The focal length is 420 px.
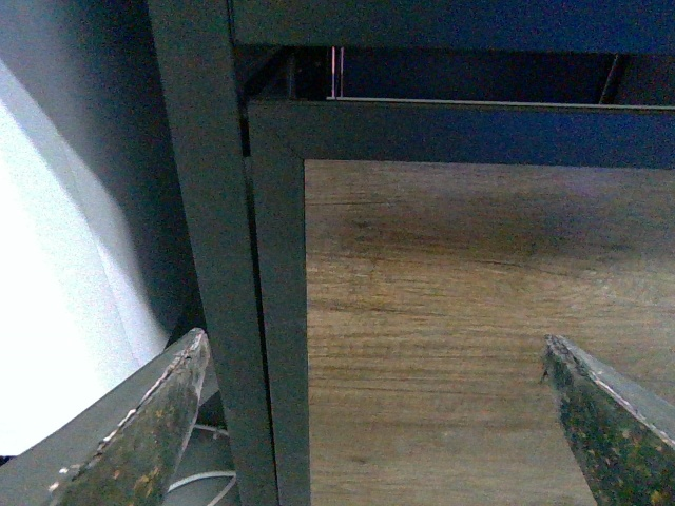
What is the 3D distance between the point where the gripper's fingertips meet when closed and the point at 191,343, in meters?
0.042

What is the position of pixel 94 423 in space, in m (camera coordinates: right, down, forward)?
(-0.039, 0.027, 0.068)

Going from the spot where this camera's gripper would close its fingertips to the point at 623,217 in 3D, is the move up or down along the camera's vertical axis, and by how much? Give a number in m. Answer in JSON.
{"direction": "up", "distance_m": 0.042}

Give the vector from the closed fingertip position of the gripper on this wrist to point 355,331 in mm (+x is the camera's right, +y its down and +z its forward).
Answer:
(3, 27, 169)

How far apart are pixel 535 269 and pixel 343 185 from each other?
12.3 cm

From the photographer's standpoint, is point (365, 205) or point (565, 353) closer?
point (565, 353)

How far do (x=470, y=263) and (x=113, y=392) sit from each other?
0.664 feet

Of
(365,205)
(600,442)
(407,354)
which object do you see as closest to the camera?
(600,442)

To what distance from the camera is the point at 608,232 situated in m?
0.225

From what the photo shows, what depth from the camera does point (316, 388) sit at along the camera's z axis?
0.304 m

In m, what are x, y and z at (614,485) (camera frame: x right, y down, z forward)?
(0.052, 0.043, 0.078)

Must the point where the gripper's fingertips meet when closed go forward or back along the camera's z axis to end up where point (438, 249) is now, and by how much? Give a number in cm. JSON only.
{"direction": "forward", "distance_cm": 13.2}

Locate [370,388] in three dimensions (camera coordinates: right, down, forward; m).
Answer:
(0.024, 0.095, 0.303)

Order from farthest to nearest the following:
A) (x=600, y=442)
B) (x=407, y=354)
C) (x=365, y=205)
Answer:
(x=407, y=354), (x=365, y=205), (x=600, y=442)

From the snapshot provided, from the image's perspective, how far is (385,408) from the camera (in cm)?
31.5

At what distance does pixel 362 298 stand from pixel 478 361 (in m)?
0.096

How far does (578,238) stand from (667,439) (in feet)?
0.603

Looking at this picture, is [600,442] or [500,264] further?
[500,264]

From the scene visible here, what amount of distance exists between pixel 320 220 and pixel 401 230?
44 mm

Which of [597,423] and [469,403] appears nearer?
[597,423]

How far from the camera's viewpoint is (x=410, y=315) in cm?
26.2

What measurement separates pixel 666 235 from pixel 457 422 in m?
0.189

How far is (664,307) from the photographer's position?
25.0 centimetres

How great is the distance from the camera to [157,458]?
0.259 ft

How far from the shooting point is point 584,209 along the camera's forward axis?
0.217 meters

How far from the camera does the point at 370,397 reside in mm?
309

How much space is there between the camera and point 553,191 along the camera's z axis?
21.1cm
